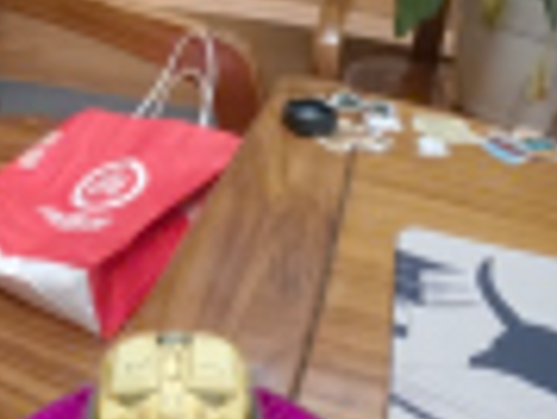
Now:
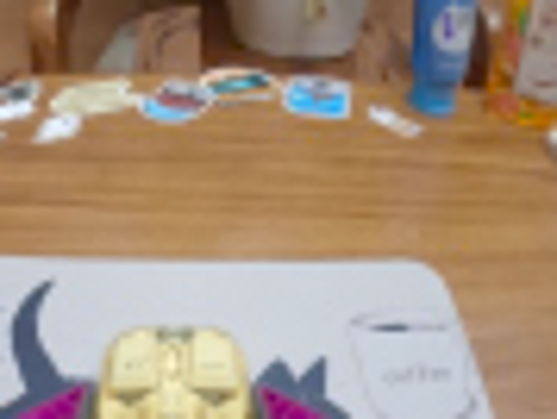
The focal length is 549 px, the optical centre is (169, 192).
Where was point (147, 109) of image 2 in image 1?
[489, 149]
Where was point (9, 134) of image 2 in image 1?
[396, 141]
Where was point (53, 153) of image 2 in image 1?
[439, 165]
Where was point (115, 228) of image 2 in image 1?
[511, 230]
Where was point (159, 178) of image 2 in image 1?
[523, 202]
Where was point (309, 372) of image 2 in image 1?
out of view
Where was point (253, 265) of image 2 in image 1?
out of view
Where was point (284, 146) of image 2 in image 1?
out of view
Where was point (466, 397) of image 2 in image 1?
out of view
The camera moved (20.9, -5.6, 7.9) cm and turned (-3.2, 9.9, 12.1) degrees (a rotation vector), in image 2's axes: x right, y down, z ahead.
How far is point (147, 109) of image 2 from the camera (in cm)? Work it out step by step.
Same point in image 1: (489, 149)
Lens distortion: too large to triangulate
Depth by eye ≈ 39.2 cm
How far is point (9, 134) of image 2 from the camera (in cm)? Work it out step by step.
Same point in image 1: (396, 141)
Lens distortion: too large to triangulate
Depth by eye ≈ 37.4 cm
